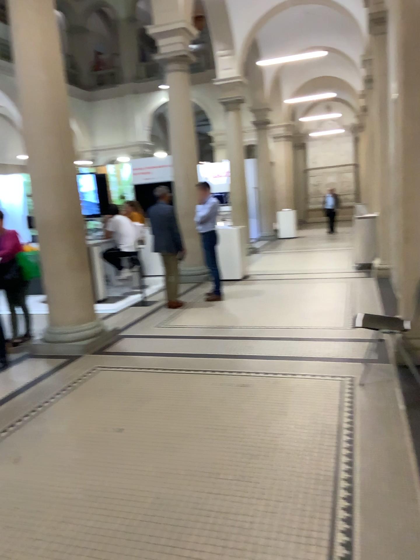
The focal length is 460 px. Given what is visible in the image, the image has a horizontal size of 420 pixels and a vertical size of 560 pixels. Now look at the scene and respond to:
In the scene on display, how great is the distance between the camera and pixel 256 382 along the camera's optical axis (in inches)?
151

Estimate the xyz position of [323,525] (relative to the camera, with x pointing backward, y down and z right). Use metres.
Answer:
(-2.13, 1.13, 0.52)

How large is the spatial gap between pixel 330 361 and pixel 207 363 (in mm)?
1132

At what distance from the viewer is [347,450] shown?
270 centimetres

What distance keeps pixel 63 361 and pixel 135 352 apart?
2.38ft

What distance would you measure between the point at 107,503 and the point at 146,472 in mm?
302

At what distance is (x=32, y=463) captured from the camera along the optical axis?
2848 mm

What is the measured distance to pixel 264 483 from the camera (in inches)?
96.5

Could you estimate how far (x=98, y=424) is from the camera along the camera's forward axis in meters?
3.29

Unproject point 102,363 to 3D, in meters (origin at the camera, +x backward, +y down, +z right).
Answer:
(-4.55, 0.83, -1.06)

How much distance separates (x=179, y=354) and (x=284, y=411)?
1.67 metres

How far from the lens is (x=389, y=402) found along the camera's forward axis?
3254mm

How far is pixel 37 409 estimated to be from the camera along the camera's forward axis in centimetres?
362

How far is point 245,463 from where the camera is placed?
2.65m

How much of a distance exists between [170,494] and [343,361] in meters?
2.26

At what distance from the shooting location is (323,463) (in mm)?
2588

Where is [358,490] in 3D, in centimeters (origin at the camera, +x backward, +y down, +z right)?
(-234, 107, 75)
